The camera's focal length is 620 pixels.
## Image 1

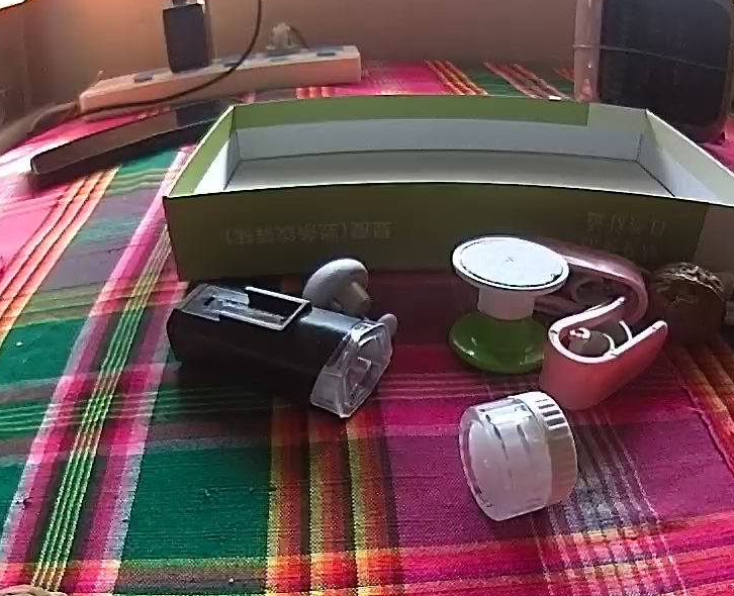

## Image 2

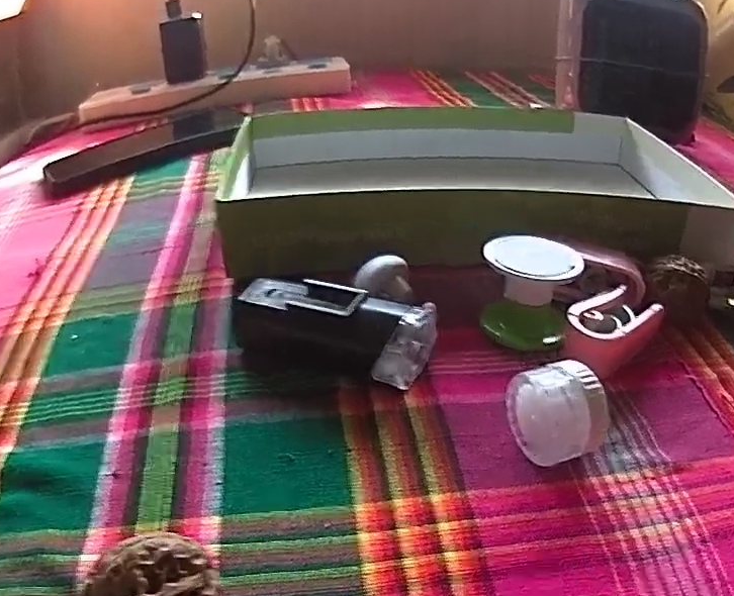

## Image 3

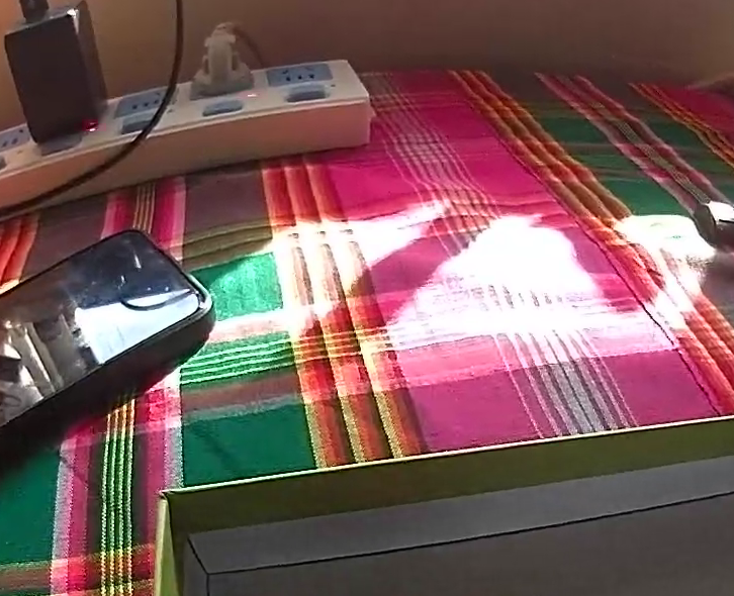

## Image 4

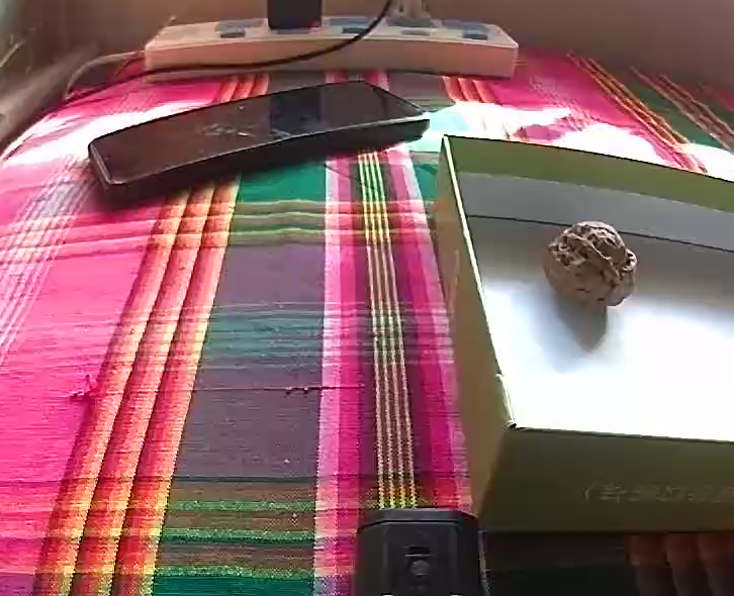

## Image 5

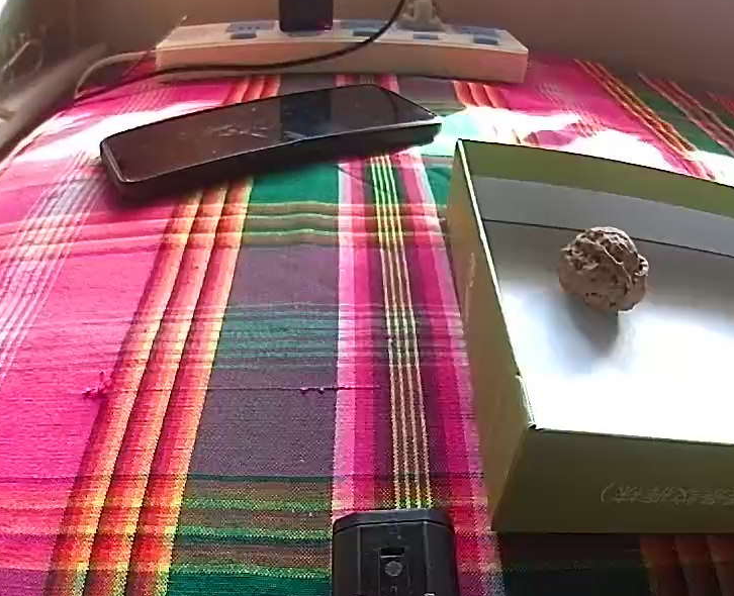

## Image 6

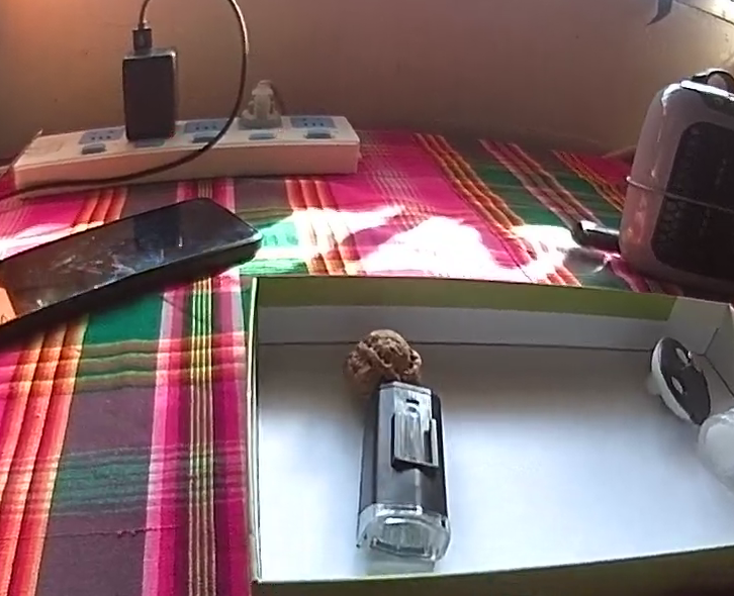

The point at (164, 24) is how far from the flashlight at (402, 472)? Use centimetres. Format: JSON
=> {"value_cm": 50.5}
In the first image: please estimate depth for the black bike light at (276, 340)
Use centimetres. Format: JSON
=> {"value_cm": 17.0}
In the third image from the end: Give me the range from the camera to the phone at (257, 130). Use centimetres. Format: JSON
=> {"value_cm": 28.7}
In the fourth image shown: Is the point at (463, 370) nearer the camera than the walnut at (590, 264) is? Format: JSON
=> {"value": true}
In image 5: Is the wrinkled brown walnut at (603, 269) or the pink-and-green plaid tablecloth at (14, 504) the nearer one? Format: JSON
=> {"value": "pink-and-green plaid tablecloth"}
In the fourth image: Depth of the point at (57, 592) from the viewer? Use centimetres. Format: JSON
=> {"value_cm": 11.8}
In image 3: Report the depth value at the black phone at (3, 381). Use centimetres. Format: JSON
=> {"value_cm": 17.5}
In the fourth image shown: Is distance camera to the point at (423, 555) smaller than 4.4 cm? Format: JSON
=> {"value": false}
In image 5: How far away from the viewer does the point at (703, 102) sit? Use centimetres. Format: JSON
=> {"value_cm": 48.3}
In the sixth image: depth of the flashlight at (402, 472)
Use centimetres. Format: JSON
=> {"value_cm": 18.5}
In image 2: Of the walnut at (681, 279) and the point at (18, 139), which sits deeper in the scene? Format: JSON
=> {"value": "point at (18, 139)"}
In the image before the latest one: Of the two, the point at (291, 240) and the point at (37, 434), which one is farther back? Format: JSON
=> {"value": "point at (291, 240)"}
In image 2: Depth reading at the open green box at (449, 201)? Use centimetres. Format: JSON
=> {"value_cm": 24.6}
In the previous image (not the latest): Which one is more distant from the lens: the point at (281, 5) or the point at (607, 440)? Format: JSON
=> {"value": "point at (281, 5)"}
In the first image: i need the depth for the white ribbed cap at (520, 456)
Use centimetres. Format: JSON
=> {"value_cm": 12.6}
